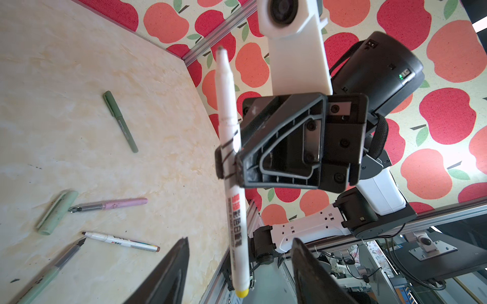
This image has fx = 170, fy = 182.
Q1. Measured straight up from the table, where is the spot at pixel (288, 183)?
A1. 31.0 cm

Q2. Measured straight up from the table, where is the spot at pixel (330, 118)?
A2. 35.3 cm

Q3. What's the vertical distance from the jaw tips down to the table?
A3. 27.6 cm

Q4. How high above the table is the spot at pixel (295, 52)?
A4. 35.0 cm

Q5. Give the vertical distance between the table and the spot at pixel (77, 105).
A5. 0.0 cm

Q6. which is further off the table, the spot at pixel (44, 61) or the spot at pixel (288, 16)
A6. The spot at pixel (288, 16)

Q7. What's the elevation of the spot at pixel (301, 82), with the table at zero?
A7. 34.6 cm

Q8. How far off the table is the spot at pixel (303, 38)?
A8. 35.7 cm

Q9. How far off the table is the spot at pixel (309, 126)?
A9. 33.6 cm

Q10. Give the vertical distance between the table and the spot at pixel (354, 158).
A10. 35.5 cm

